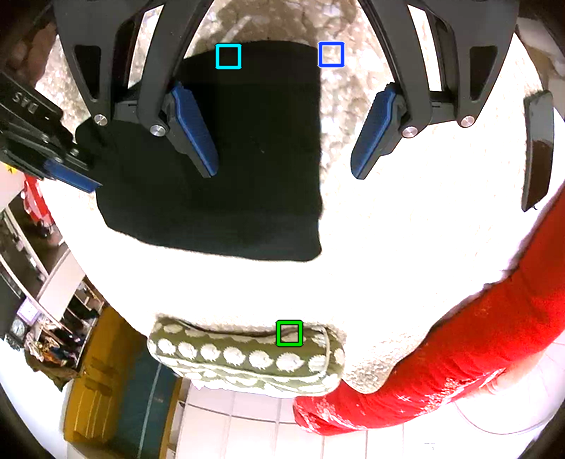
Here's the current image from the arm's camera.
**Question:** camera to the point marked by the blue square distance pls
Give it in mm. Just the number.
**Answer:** 112

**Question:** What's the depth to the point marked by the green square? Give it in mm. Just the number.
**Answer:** 354

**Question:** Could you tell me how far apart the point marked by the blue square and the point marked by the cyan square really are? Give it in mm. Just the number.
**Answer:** 70

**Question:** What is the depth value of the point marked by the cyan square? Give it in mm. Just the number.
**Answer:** 92

